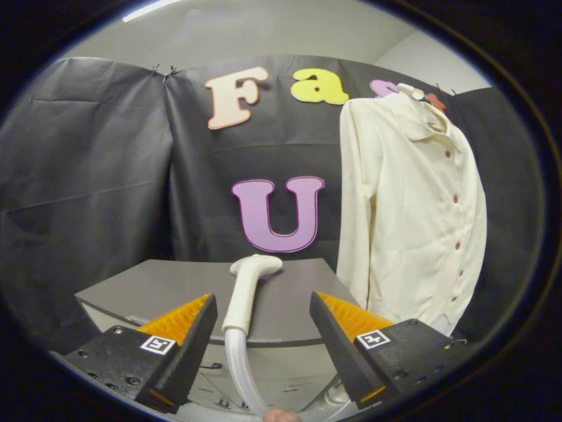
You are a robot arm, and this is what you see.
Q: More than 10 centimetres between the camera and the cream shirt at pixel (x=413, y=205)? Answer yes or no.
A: Yes.
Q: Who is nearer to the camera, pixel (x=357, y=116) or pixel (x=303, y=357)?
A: Pixel (x=303, y=357), it seems.
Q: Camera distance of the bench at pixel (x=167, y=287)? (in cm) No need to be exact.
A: Its depth is about 31 centimetres.
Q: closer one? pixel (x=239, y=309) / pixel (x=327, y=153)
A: Pixel (x=239, y=309).
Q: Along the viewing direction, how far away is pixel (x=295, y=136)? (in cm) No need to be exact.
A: Its depth is about 64 centimetres.
